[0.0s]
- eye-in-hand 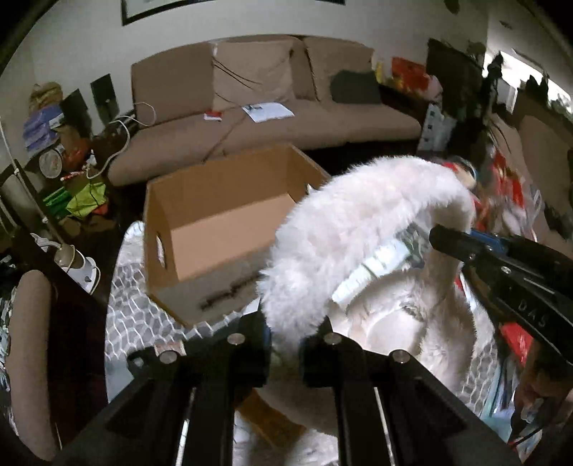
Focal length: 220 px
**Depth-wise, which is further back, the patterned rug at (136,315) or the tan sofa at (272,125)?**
the tan sofa

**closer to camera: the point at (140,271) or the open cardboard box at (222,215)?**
the point at (140,271)

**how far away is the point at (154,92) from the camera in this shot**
1.012 m

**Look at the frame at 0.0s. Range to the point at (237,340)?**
0.077 m

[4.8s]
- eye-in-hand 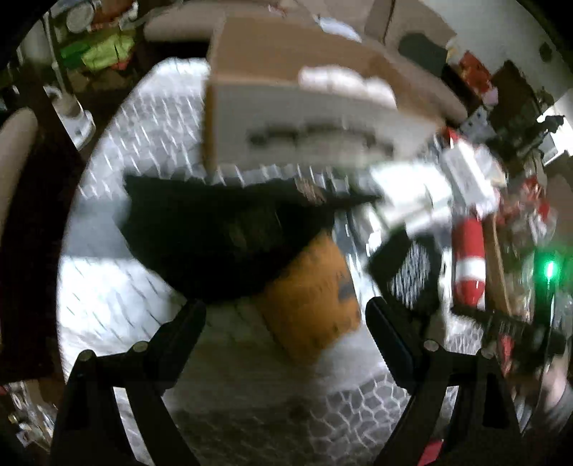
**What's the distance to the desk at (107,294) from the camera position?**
0.209 m

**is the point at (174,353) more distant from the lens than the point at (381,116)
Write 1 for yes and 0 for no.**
0

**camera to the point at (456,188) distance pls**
0.403 m

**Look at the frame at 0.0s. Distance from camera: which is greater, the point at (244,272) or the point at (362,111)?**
the point at (362,111)

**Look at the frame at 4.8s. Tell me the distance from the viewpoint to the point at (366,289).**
0.302 m

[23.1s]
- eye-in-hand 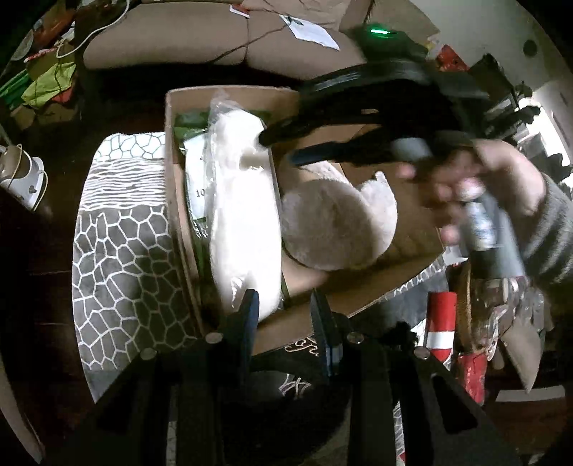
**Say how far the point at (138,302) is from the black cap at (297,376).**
0.256 m

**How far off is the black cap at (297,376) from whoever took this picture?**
0.293 m

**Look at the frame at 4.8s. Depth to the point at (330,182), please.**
0.346 m

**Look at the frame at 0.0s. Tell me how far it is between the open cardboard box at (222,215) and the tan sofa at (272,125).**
0.665 m

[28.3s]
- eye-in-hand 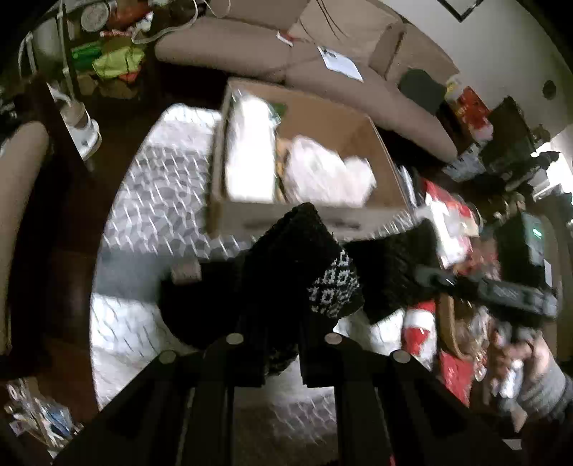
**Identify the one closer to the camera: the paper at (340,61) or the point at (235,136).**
the point at (235,136)

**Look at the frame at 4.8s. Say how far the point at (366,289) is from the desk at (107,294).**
0.356 m

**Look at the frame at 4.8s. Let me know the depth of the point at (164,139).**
0.305 m

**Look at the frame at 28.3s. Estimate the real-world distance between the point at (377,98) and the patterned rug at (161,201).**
1.058 m

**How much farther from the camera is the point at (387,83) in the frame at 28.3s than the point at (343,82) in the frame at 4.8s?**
0.748 m

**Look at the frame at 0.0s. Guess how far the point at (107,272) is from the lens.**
0.872 m

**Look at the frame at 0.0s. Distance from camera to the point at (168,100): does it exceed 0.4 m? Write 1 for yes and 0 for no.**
1

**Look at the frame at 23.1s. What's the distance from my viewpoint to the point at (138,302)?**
0.243 m

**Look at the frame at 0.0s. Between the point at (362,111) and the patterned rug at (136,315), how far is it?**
1.475 m

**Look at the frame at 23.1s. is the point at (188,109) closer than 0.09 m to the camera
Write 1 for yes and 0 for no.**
0

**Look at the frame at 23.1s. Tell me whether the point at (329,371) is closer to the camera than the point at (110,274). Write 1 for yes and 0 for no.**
1

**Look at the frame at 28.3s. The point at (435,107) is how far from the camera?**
1.084 m

